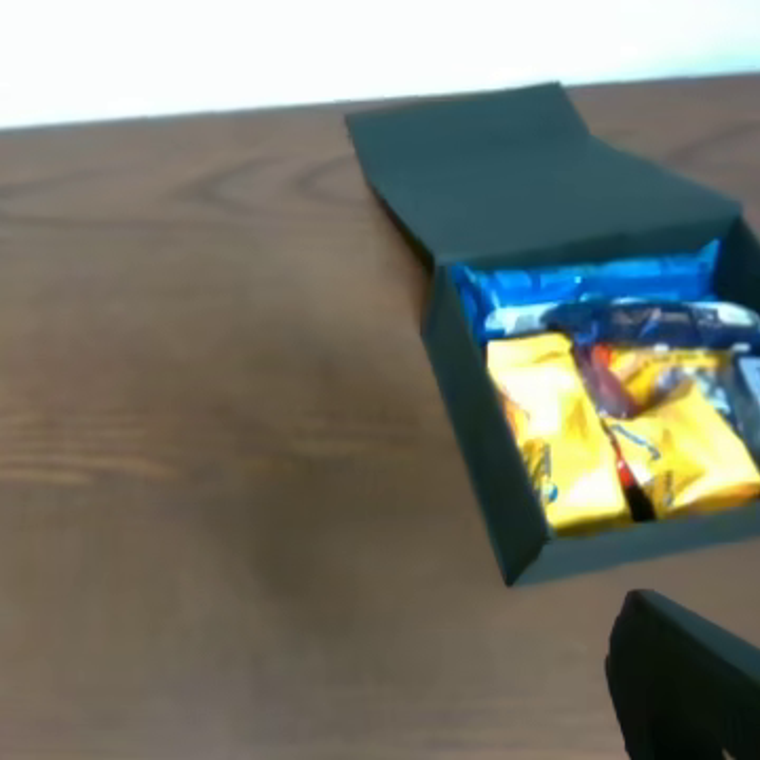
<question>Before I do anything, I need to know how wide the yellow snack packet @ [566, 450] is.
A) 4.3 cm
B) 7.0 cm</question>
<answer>A)</answer>
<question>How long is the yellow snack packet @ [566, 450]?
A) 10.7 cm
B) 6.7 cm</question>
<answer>A)</answer>
